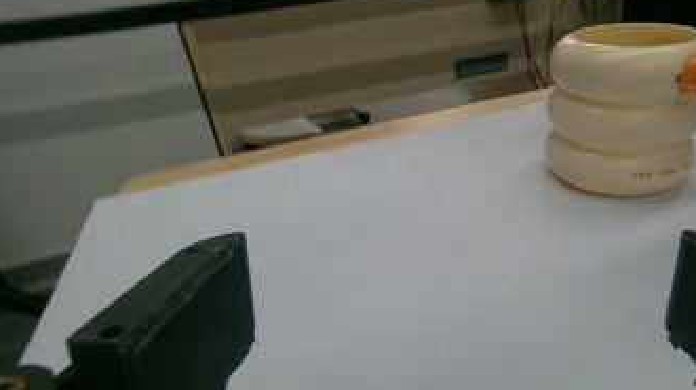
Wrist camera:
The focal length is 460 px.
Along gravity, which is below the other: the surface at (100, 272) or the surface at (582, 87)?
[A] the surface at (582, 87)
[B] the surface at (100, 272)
B
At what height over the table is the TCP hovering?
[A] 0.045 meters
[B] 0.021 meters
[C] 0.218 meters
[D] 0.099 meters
D
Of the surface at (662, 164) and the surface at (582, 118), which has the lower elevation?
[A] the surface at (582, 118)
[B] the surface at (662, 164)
B
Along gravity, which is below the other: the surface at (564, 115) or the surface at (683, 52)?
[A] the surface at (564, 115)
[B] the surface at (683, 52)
A
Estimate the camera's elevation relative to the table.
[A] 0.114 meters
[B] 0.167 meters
B
